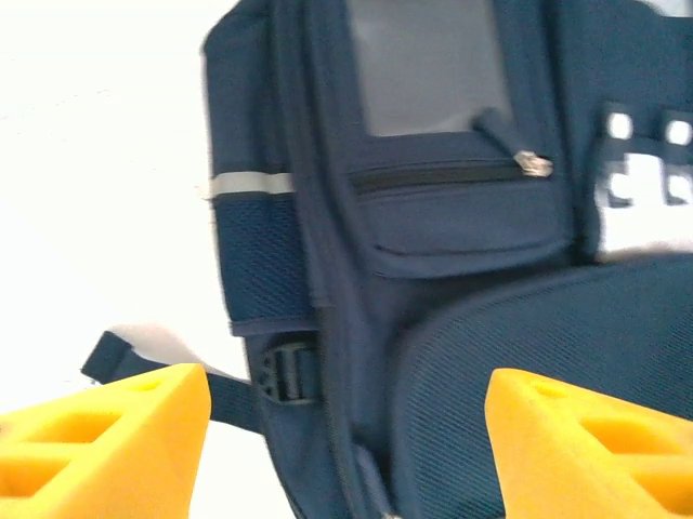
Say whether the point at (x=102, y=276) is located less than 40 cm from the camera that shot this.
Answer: Yes.
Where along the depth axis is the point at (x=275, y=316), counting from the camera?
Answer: About 21.5 cm.
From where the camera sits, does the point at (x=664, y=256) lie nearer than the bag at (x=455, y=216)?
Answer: No.
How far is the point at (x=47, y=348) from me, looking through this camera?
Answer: About 22.0 cm.
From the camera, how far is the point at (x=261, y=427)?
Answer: About 22.3 cm.
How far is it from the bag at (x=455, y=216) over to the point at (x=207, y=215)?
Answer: About 14.1 cm.
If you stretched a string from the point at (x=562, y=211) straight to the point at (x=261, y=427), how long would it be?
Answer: About 19.4 cm.
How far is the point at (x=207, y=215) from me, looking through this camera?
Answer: About 24.7 cm.
